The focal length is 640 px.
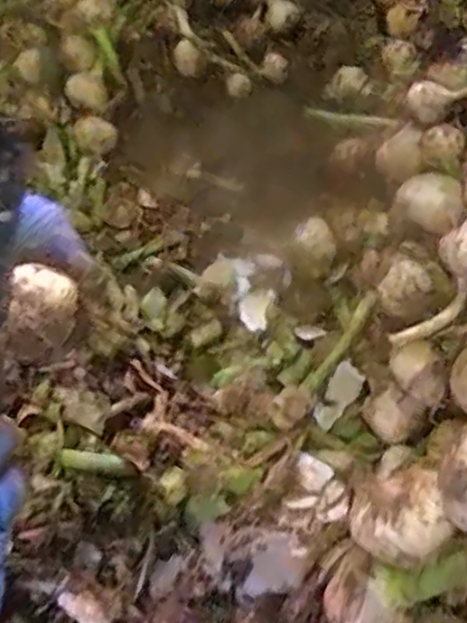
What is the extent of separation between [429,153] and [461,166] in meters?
0.025

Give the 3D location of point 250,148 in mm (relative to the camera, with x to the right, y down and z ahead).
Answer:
(16, -156, 592)

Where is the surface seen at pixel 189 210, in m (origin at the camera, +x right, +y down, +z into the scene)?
(-0.039, -0.093, 0.576)

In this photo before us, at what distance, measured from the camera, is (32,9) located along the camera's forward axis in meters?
0.615

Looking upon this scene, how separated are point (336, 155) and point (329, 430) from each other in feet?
0.779

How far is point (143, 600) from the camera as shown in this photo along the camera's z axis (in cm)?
48.0

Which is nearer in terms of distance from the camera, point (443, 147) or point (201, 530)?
point (443, 147)

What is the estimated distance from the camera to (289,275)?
0.555 m

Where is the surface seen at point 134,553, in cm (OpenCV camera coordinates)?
(-6.4, 16.1, 48.5)

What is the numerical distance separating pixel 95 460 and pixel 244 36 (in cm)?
41.5

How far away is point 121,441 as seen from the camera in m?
0.488

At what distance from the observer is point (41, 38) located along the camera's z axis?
23.97 inches

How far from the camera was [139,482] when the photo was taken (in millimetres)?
473

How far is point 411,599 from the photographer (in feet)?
1.338

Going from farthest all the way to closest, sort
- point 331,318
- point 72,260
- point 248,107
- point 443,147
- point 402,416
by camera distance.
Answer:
point 248,107 → point 331,318 → point 402,416 → point 443,147 → point 72,260

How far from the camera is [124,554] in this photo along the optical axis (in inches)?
19.13

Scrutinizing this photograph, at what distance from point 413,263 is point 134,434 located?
0.771 feet

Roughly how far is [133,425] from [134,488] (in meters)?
0.045

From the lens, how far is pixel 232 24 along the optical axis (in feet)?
2.062

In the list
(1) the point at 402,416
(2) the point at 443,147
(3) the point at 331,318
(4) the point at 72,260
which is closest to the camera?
(4) the point at 72,260

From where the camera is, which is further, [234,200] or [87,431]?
[234,200]

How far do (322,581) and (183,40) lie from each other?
48.0 cm

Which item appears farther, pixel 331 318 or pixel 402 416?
pixel 331 318
